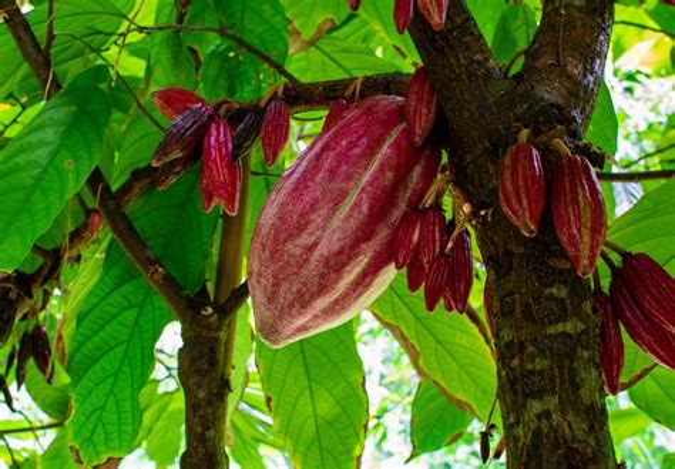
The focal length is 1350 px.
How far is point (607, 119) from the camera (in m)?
1.31
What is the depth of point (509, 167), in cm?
74.8
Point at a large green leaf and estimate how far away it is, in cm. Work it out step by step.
Position in the image: (131, 320)
Endpoints: (83, 459), (194, 168)
Apparent size = sqrt((194 - 83)**2 + (459 - 168)**2) = 311 px
True size ~ 27.5 cm
Distance from the camera = focal length * true size / apparent size = 1350 * 27.5 / 311 = 119.4 cm
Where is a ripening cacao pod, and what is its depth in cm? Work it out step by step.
Position in the image: (336, 221)
Endpoints: (268, 341), (402, 101)
Apparent size = sqrt((402 - 268)**2 + (341 - 101)**2) = 275 px
True size ~ 18.0 cm
Distance from the camera = focal length * true size / apparent size = 1350 * 18.0 / 275 = 88.4 cm
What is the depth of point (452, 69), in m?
0.81
